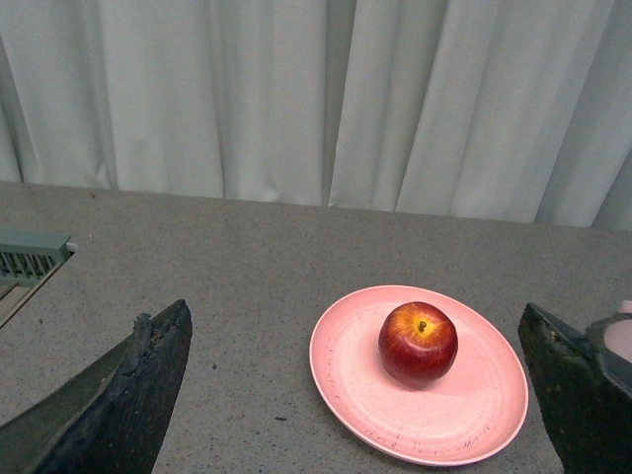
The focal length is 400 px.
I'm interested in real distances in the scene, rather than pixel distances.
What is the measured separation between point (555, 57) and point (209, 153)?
0.58 meters

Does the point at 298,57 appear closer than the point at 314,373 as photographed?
No

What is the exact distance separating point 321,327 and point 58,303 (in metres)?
0.34

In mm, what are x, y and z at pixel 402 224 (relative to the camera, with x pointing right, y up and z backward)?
(155, 33, -705)

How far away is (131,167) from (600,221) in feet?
2.96

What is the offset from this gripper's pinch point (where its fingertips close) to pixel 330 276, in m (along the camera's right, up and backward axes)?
(0.011, -0.031, -0.468)

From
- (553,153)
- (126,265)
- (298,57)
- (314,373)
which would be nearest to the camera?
(314,373)

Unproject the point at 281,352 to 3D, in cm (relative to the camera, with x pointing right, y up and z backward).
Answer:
(-3.8, -12.4, -44.8)

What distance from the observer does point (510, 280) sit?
588mm

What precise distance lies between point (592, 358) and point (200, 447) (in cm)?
35.5

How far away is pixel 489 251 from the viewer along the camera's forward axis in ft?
2.14

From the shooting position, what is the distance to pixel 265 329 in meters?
0.48

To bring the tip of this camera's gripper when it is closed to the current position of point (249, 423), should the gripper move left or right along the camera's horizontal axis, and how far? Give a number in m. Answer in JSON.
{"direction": "left", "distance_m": 0.073}

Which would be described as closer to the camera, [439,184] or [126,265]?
[126,265]

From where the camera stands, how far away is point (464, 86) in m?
0.61

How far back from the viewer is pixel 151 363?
0.254 ft

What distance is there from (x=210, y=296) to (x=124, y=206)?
310mm

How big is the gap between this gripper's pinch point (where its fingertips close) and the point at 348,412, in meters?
0.31

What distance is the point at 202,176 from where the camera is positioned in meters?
0.74

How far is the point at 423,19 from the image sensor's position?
58.1 centimetres

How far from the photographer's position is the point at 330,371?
16.31 inches

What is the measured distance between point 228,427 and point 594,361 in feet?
1.17

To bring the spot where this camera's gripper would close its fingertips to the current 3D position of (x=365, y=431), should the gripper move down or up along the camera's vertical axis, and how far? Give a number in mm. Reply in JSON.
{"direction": "down", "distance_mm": 155}

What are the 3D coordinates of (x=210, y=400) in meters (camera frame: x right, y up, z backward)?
(-0.104, -0.157, -0.392)

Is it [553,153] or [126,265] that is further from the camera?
[553,153]

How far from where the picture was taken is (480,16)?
557mm

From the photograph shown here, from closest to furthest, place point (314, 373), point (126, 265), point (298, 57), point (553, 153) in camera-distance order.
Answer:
point (314, 373)
point (126, 265)
point (298, 57)
point (553, 153)
